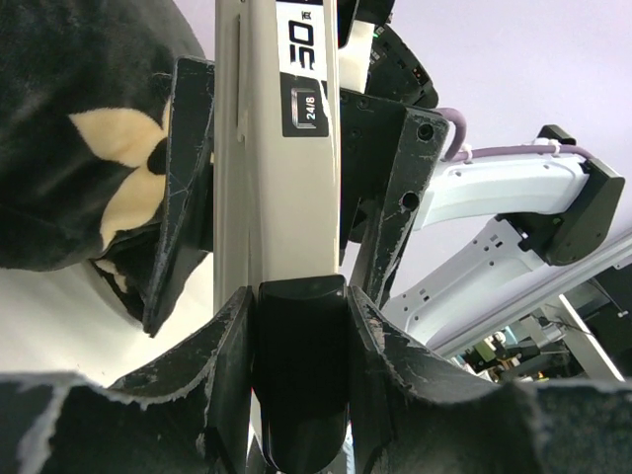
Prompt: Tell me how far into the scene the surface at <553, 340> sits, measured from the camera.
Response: 107.8 cm, roughly.

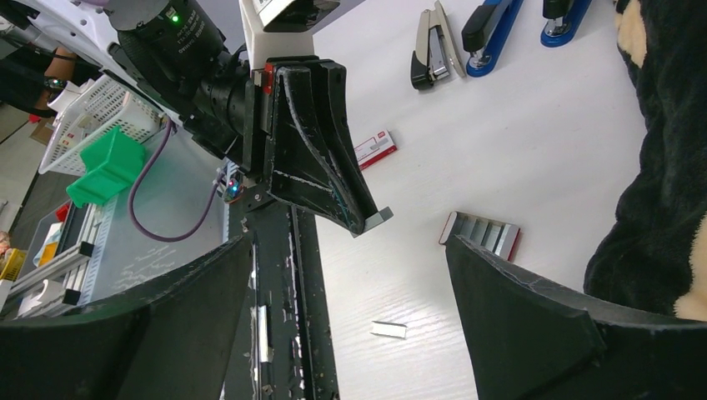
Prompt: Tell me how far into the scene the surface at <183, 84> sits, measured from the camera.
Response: 29.1 cm, roughly.

